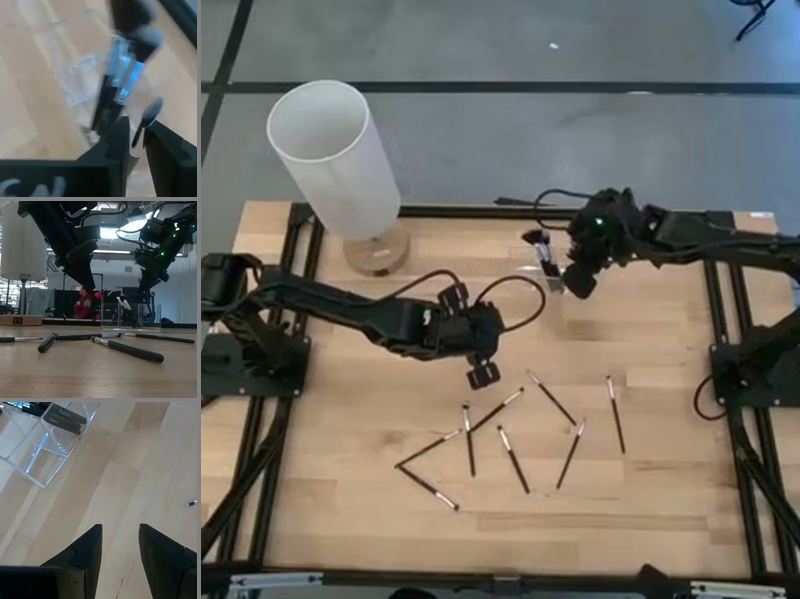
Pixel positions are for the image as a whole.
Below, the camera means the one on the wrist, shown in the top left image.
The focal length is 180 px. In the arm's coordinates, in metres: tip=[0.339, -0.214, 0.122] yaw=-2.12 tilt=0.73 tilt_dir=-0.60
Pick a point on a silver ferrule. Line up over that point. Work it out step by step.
Silver ferrule: pixel (127, 66)
Going straight down, the gripper lands at: (122, 146)
Gap right in the image ≈ -0.002 m
Gap up in the image ≈ 0.057 m
Image right, in the arm's axes = (cos(yaw), sin(yaw)) = (cos(-2.12), sin(-2.12)) = (-0.522, -0.853)
Image up, in the arm's axes = (-sin(yaw), cos(yaw)) = (0.853, -0.522)
Move = gap right × image right + gap up × image up = -0.002 × (-0.522, -0.853) + 0.057 × (0.853, -0.522) = (0.050, -0.028) m
Goal = tip + move = (0.339, -0.214) + (0.050, -0.028) = (0.389, -0.242) m
Distance to move = √(0.050² + (-0.028)²) = 0.057 m
Lined up already (within 0.02 m)? 0.057 ≥ 0.02, so no
